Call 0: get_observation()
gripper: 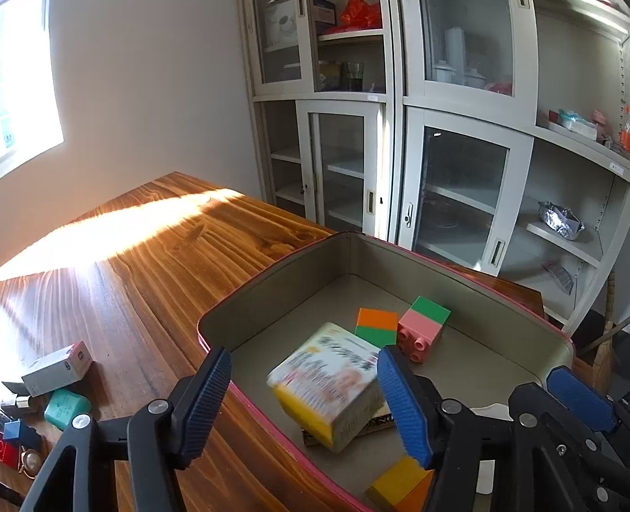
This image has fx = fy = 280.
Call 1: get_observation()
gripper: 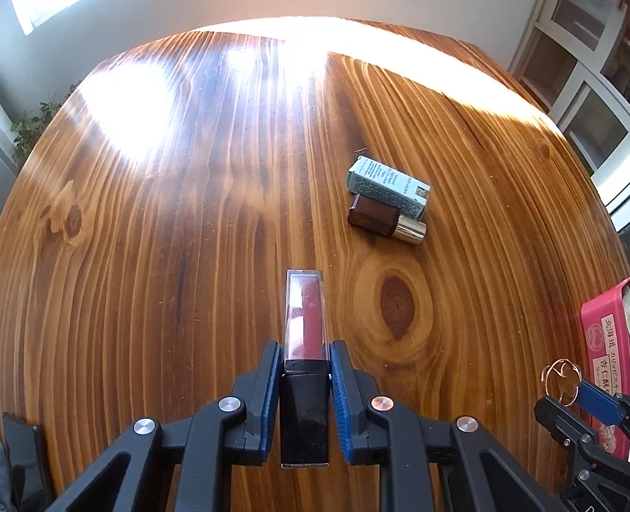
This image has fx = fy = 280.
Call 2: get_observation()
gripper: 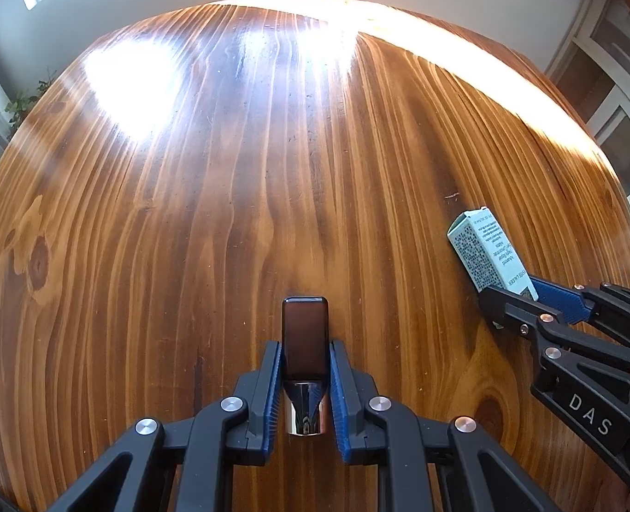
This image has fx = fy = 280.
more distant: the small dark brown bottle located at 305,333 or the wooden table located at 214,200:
The wooden table
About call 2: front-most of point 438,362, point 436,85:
Point 438,362
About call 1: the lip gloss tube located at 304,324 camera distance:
4.5 inches
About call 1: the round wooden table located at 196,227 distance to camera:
8.4 inches
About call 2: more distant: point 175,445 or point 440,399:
Point 440,399
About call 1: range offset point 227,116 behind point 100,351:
4.5 inches
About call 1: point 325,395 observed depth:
3.6 inches
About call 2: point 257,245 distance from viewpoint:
5.9 inches
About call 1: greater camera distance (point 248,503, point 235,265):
Point 235,265
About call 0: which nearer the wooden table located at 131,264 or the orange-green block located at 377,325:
The orange-green block
